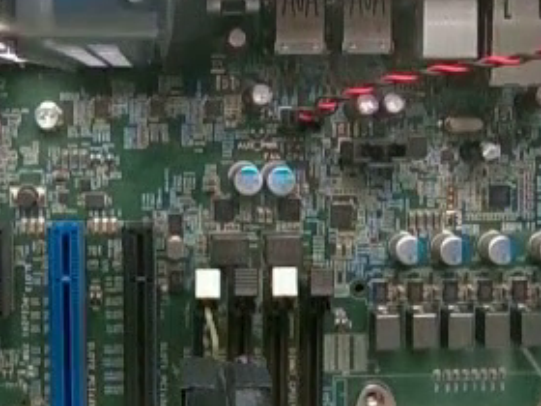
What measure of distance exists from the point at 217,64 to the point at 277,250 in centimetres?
5.5

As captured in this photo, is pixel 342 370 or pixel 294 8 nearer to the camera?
pixel 294 8

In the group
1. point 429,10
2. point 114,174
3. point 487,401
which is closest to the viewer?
point 429,10

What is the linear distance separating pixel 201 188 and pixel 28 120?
5.3cm

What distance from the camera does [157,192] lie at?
21.6 centimetres

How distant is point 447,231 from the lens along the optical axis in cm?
22.8

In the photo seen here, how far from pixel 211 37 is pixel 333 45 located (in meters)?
0.034

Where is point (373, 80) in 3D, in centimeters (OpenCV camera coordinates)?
(2.9, -3.5, 21.9)

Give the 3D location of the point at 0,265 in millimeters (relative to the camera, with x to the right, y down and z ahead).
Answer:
(-74, 17, 203)

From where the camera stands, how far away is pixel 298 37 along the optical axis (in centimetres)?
19.9

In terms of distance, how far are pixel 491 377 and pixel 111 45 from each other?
0.543 ft

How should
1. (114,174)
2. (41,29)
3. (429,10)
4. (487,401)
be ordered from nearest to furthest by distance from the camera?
(41,29), (429,10), (114,174), (487,401)

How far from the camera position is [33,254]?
0.213 metres

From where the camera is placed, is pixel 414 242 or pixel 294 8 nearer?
pixel 294 8

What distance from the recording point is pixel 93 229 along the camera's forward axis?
0.214m

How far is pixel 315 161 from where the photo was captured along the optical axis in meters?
0.221

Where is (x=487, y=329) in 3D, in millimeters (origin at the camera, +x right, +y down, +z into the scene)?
(60, 35, 227)

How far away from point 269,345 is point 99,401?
0.169 ft

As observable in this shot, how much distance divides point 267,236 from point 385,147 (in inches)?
1.61

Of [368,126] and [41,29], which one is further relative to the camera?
[368,126]

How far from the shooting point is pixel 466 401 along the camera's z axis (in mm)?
236

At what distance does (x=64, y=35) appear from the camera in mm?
104

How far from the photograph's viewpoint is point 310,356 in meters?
0.226
